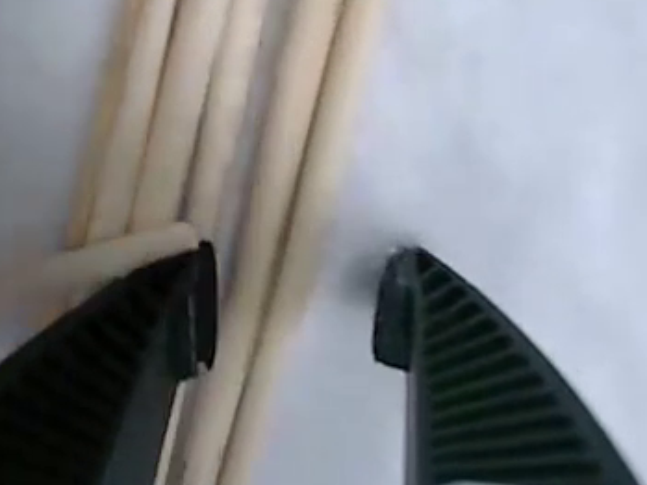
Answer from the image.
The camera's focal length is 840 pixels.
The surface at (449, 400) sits 10 centimetres from the camera.
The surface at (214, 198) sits 13 centimetres from the camera.
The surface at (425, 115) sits 12 centimetres from the camera.
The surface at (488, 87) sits 12 centimetres from the camera.
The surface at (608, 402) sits 15 centimetres from the camera.
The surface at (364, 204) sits 13 centimetres from the camera.
